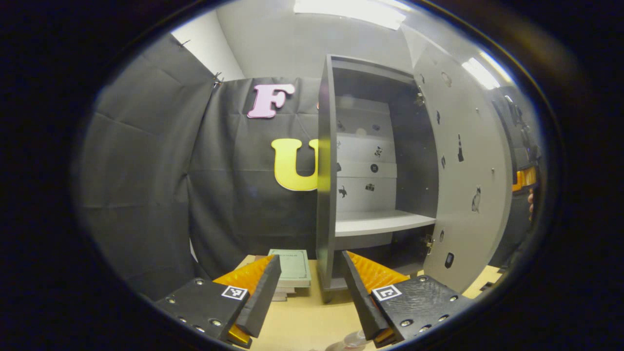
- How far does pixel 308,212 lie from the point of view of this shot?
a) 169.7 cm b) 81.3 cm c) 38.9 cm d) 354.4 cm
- b)
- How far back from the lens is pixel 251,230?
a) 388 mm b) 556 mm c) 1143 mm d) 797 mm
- d)
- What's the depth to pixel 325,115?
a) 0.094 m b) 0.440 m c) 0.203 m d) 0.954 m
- b)
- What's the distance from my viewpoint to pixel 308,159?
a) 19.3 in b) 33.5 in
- b)
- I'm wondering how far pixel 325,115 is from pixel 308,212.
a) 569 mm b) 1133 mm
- a)
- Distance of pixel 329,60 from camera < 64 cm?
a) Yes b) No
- a)
